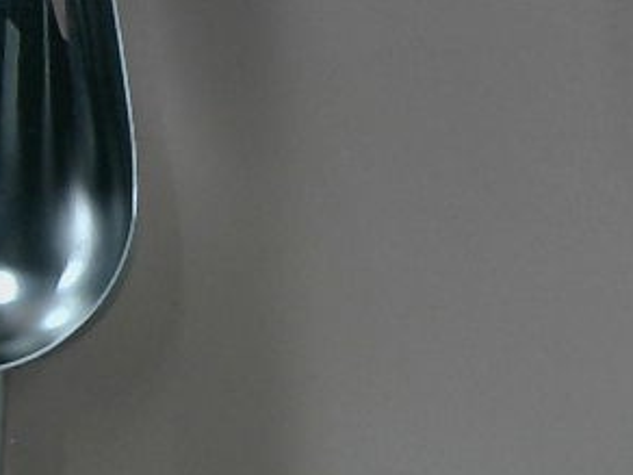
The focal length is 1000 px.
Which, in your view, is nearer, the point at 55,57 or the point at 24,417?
the point at 55,57

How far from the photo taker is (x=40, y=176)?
1.052 ft

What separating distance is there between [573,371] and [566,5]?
0.396ft

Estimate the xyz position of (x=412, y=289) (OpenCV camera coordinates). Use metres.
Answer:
(0.032, 0.017, 0.333)

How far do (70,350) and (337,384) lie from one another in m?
0.091

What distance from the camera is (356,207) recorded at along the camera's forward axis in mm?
333

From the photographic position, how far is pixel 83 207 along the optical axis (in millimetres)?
318

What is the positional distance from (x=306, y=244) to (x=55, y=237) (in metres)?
0.079

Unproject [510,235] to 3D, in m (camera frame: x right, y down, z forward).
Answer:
(0.064, -0.001, 0.327)

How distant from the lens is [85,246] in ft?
1.038

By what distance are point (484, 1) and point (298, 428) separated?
15.5cm

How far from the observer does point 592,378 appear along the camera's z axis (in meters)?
0.328

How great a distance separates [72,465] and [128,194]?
0.104 metres

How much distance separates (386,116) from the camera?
1.081ft

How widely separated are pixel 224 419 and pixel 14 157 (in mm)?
109

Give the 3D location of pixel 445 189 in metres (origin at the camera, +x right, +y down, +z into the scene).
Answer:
(0.043, -0.016, 0.329)

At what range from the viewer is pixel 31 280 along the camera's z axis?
1.039 feet

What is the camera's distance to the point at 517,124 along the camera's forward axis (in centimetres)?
32.4

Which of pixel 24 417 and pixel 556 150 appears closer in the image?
pixel 556 150

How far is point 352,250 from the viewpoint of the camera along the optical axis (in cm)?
33.4
